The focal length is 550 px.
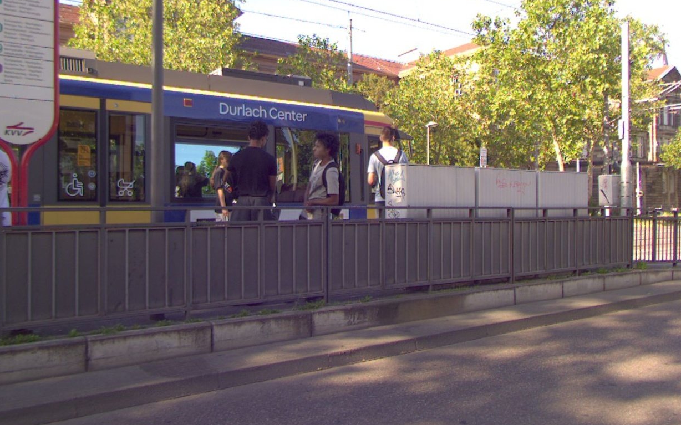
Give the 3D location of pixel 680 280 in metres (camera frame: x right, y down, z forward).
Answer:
(5.35, 1.03, 8.85)

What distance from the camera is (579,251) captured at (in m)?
8.04

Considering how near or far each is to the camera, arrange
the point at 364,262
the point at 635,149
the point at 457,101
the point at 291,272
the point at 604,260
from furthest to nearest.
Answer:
the point at 635,149 > the point at 457,101 > the point at 604,260 > the point at 364,262 > the point at 291,272

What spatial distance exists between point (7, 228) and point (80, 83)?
4248 mm

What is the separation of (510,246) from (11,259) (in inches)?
223

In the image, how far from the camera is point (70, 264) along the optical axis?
13.6ft

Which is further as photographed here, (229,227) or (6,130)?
(229,227)

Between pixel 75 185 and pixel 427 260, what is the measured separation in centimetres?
494

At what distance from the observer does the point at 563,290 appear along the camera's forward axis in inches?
297

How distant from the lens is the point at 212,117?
8608mm

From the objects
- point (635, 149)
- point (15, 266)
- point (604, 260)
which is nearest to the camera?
point (15, 266)

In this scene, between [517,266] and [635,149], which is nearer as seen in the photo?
[517,266]

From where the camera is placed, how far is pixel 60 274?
13.5 feet

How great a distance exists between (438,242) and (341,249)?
1.42 metres

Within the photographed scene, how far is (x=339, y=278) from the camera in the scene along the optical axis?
5.56m

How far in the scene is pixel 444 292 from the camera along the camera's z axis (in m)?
6.26

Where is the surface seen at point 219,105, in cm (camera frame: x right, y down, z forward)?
(-196, -166, 870)

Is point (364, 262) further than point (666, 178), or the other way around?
point (666, 178)

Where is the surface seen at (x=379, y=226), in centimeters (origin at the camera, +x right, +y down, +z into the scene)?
(41, 15, 593)

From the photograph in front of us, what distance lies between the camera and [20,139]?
4.06 meters

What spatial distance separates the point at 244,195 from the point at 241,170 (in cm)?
24

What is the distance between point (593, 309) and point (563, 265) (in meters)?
0.85

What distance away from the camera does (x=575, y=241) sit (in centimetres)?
796
